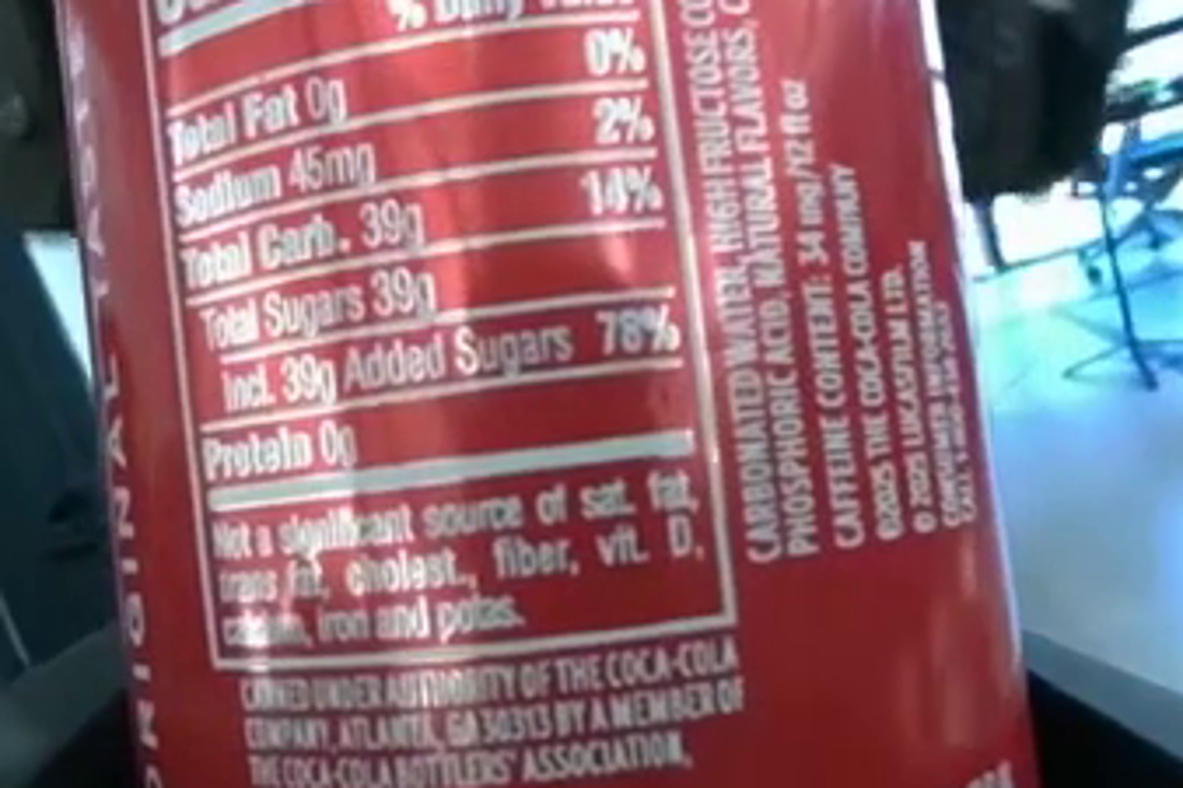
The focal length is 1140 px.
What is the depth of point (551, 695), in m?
0.063
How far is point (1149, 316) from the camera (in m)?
4.150
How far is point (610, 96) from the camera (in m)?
0.065
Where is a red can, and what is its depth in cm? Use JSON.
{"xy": [586, 758], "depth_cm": 6.3}
